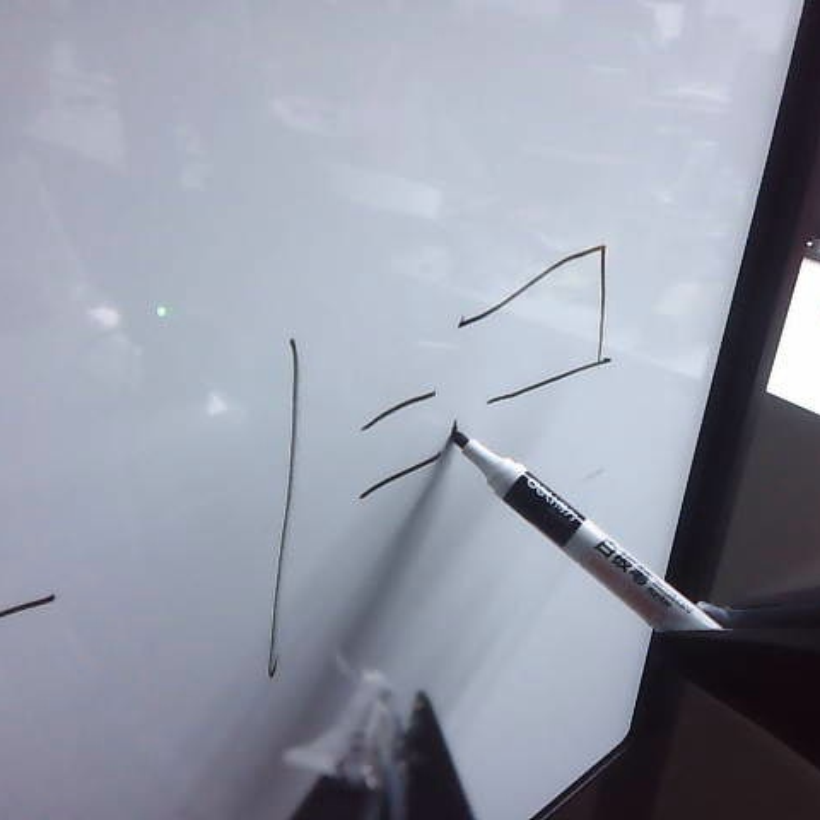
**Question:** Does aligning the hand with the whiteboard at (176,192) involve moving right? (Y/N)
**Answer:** N

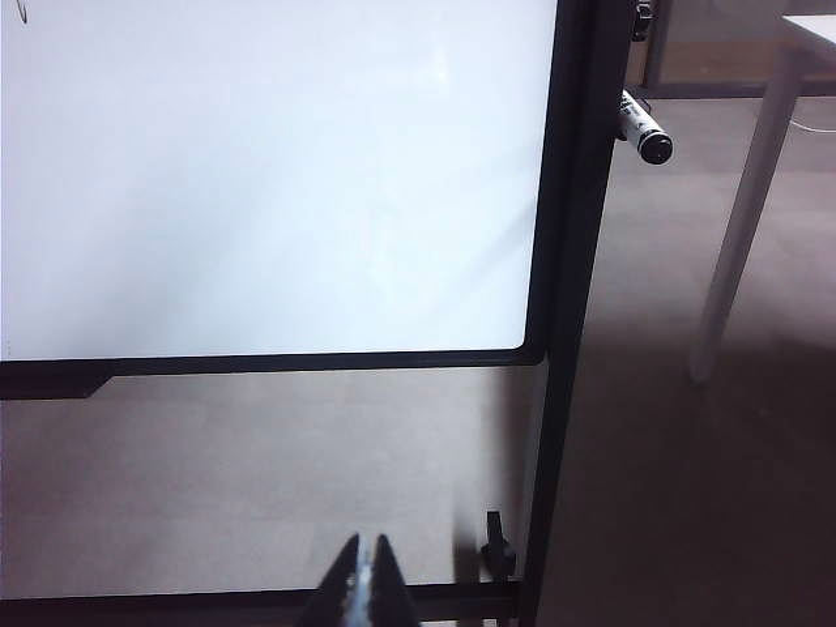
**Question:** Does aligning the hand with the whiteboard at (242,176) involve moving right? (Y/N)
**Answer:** N

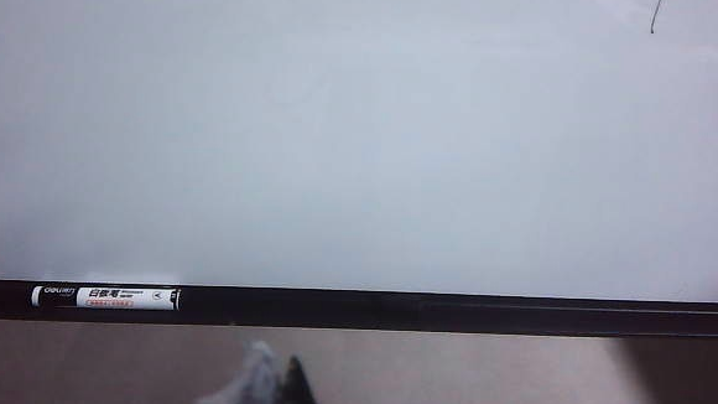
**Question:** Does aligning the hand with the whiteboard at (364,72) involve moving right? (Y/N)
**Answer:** Y

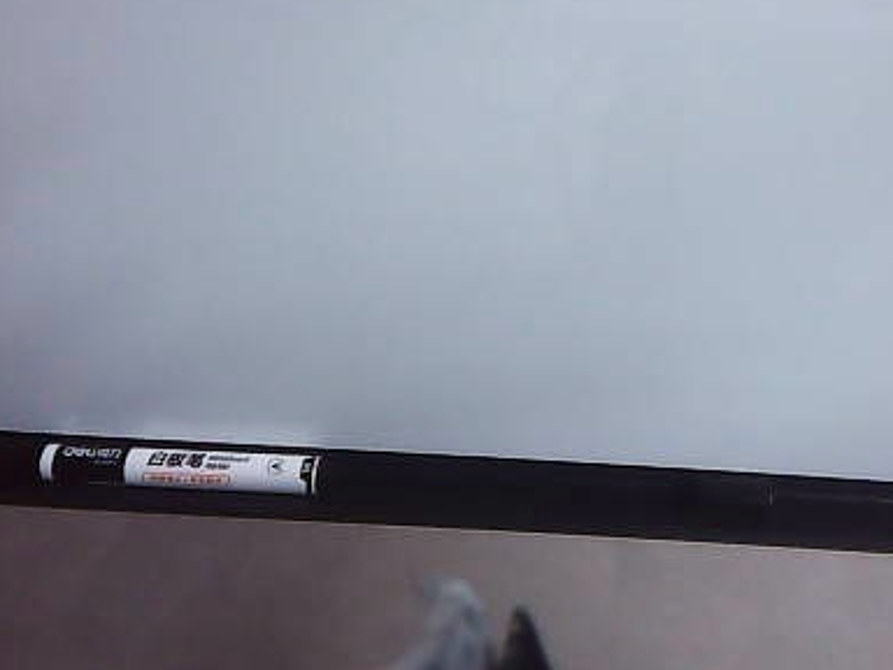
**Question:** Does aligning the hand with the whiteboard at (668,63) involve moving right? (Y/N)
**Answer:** Y

